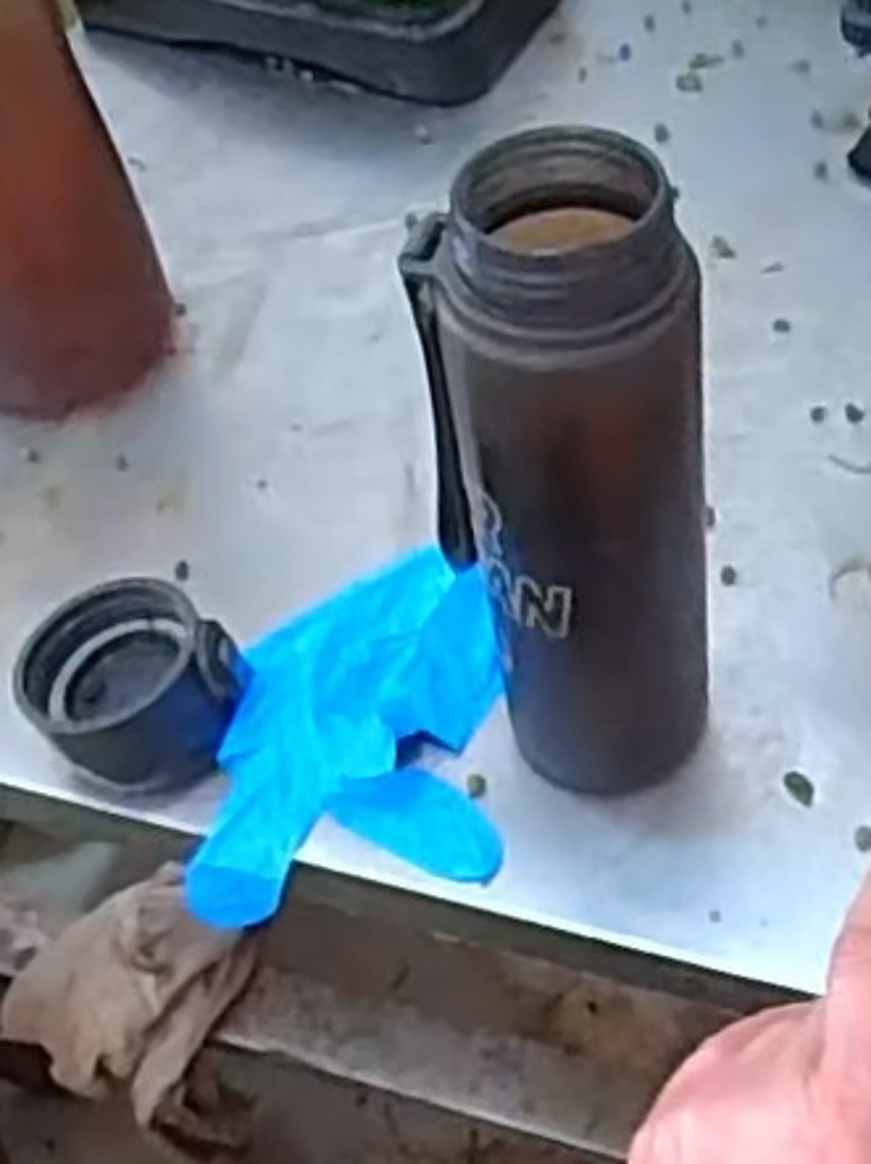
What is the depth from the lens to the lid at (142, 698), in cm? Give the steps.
Opposite edges: (11, 681), (245, 681)
Actual span parallel to the image plane ≈ 7.4 cm
Apparent span = 245 − 11 = 234 px
Focal length ≈ 1580 px
Distance from the camera = focal length × actual span / apparent span = 1580 × 7.4 / 234 = 50.0 cm
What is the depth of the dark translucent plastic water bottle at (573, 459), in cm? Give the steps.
Opposite edges: (531, 129), (628, 792)
Actual span parallel to the image plane ≈ 18.2 cm
Apparent span = √((628 − 531)² + (792 − 129)²) = 670 px
Distance from the camera = focal length × actual span / apparent span = 1580 × 18.2 / 670 = 42.9 cm
